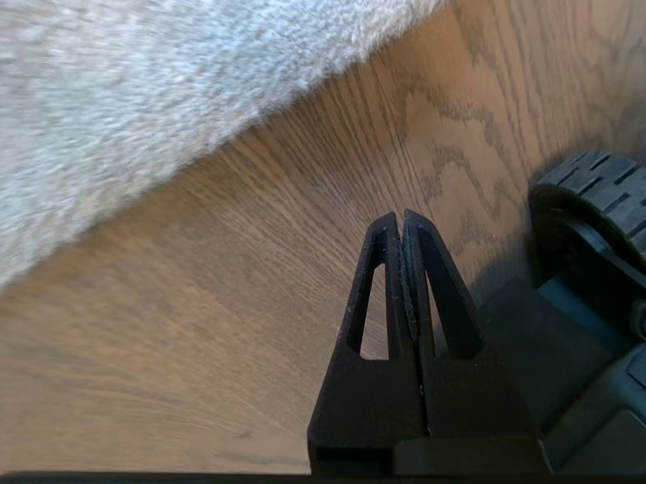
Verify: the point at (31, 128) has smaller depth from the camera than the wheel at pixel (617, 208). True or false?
true

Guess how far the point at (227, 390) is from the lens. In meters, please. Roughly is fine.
0.39 m or so.

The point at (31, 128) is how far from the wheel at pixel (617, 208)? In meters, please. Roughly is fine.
About 0.36 m apart.

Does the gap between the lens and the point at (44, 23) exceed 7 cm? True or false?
true

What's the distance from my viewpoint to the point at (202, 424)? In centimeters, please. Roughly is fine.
I'd say 40 cm.

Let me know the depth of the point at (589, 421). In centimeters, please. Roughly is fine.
I'd estimate 27 cm.

